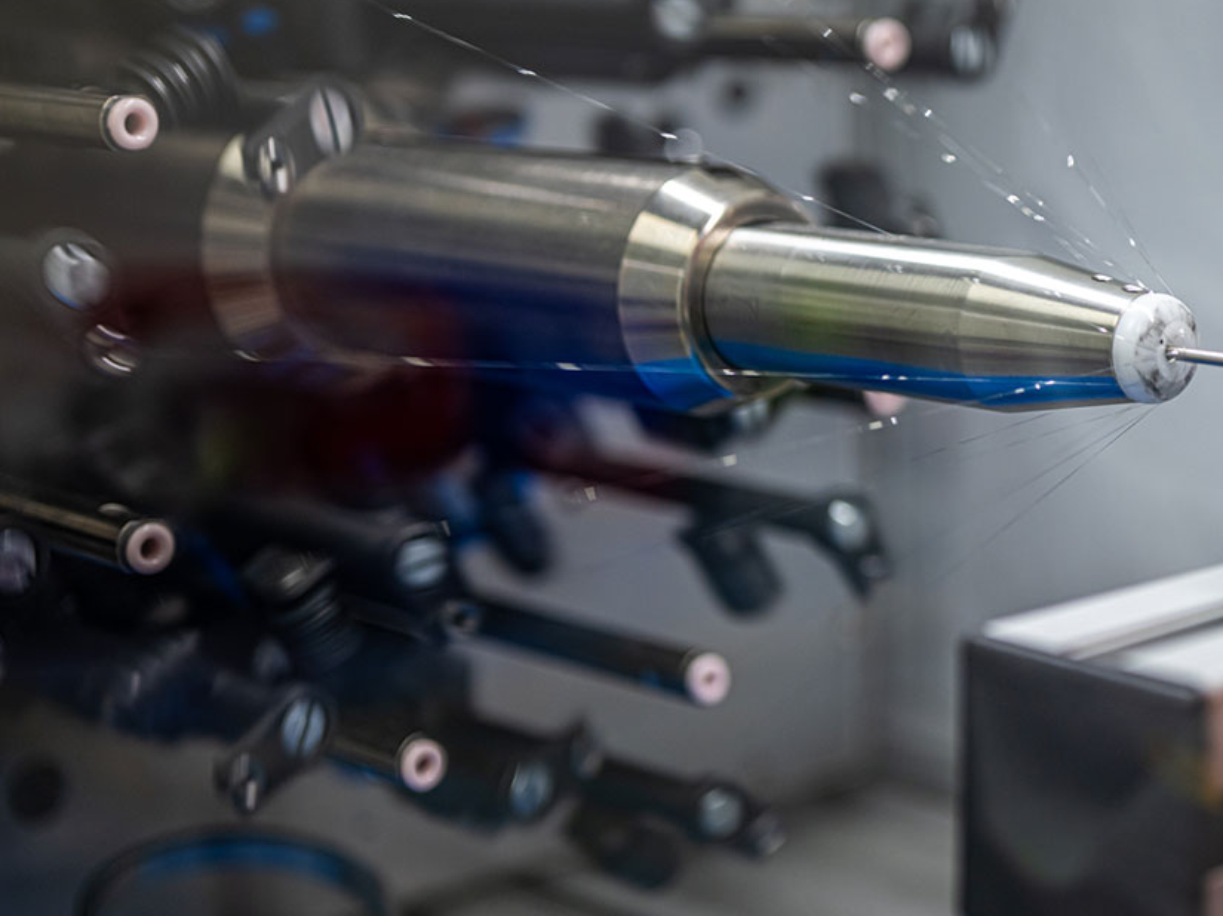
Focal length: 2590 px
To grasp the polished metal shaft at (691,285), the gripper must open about 4.1 cm.
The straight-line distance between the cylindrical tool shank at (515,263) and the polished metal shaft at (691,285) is 3.8 cm.
